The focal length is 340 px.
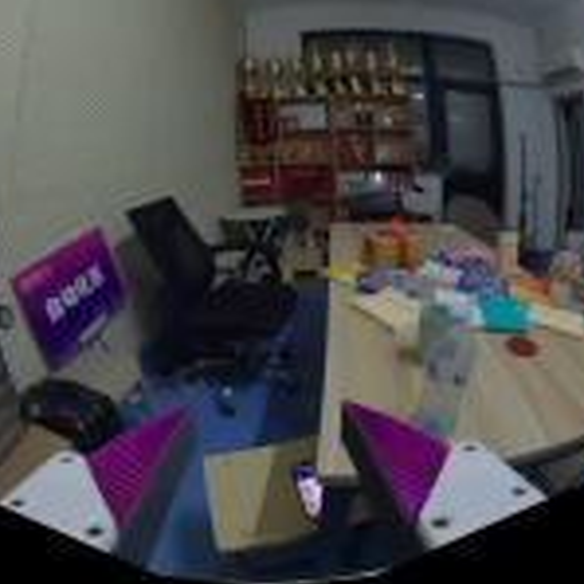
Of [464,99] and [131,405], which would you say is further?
[464,99]

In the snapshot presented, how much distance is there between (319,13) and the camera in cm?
289.3

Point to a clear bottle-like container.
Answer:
(444, 350)

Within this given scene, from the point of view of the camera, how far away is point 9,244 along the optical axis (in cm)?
92.9

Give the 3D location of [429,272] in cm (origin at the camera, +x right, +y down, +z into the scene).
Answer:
(47.3, -6.3, 111.3)

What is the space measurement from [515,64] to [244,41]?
3342 millimetres

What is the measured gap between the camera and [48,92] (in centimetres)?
96.3

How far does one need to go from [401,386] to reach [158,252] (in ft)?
4.199

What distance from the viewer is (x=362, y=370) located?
667 mm

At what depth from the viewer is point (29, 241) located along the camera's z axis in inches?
40.68

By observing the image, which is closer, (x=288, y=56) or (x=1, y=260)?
(x=1, y=260)

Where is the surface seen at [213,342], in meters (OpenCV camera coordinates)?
(-0.455, 0.301, 1.954)

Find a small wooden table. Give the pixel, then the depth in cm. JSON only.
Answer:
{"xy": [252, 507], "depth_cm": 70.2}

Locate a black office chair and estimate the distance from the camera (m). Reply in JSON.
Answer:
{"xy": [201, 280], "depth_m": 1.815}

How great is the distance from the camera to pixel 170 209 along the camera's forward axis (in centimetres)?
174.0

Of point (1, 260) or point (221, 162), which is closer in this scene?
point (1, 260)

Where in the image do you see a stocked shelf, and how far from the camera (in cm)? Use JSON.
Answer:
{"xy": [331, 123], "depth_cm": 320.4}

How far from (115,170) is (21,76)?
0.791 m

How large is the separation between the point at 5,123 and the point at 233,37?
3.093m

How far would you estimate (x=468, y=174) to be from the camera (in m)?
3.427

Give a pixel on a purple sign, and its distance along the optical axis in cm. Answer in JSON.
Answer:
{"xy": [72, 295], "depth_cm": 126.6}

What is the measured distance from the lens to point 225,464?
836 mm

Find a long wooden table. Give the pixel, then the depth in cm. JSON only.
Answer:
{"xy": [535, 397], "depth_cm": 50.4}
